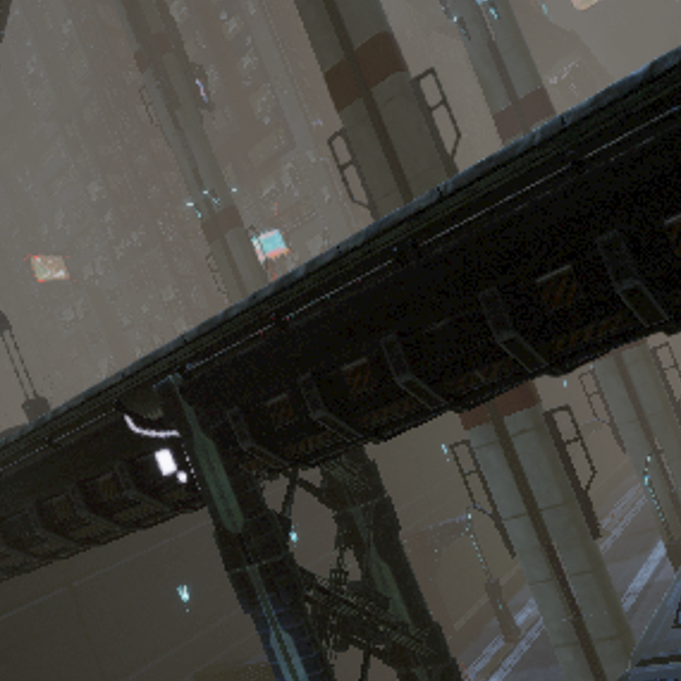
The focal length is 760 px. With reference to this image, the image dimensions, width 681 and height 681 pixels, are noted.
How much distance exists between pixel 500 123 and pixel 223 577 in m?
19.4

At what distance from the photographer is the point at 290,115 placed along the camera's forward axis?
194 feet

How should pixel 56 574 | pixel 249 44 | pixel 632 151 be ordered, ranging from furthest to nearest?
pixel 249 44 → pixel 56 574 → pixel 632 151

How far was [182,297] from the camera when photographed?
65.5 meters

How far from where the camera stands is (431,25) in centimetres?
6431

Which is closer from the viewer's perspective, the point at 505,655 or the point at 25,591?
the point at 25,591

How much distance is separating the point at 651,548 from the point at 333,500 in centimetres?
2531

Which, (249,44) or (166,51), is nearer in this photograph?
(166,51)

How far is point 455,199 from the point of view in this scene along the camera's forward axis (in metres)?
7.57

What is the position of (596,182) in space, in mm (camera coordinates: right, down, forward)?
(2327, -1399, 6748)

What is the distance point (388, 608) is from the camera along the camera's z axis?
12049mm

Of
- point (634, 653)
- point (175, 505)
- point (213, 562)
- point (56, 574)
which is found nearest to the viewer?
point (175, 505)

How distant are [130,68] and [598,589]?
61.2m

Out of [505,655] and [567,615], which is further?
[505,655]

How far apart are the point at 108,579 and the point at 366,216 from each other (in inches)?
1742

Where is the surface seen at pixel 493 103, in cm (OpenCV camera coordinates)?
(596, -885, 2906)

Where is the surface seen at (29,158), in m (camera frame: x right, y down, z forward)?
(-29.23, -17.13, 78.70)

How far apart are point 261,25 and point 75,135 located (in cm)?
2376

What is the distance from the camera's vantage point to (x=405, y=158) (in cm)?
1971

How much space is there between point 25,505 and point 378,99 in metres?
12.7

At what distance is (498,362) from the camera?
811 cm

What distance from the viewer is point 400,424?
31.3 ft

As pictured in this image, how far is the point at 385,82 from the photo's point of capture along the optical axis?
19732 mm
